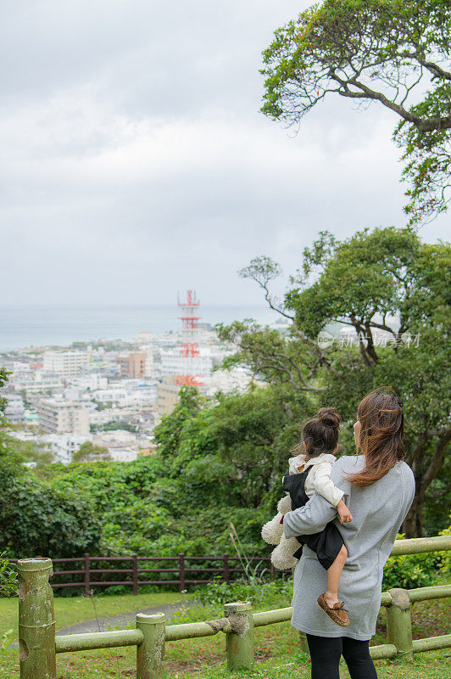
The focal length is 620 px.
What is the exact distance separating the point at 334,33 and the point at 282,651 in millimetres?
6527

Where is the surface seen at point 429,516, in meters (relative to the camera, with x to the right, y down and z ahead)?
(3.70, 3.21, 11.29)

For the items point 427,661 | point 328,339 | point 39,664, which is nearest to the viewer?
point 39,664

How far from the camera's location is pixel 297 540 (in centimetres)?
214

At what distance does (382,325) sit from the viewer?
29.0ft

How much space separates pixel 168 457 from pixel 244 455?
19.9 ft

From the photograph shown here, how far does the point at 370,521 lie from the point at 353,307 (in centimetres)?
661

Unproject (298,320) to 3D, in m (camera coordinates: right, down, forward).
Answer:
(1.08, -0.28, 9.14)

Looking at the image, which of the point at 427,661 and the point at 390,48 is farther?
the point at 390,48

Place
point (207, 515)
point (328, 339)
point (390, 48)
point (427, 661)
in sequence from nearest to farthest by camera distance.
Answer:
point (427, 661) → point (390, 48) → point (328, 339) → point (207, 515)

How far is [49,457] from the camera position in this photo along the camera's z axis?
3139cm

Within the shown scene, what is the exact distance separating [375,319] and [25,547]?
22.5 ft

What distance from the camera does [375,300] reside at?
833 centimetres

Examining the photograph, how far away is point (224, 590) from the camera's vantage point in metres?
7.46

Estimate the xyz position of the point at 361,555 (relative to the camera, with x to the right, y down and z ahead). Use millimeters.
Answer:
(444, 704, 2027)

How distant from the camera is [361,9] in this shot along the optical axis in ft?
22.9

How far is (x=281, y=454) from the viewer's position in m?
9.94

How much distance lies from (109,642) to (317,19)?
6.83 meters

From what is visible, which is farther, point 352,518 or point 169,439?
point 169,439

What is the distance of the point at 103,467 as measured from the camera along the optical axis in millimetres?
19594

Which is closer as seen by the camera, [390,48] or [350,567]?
[350,567]

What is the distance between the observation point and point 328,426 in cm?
222

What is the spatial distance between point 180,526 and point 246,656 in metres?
9.91
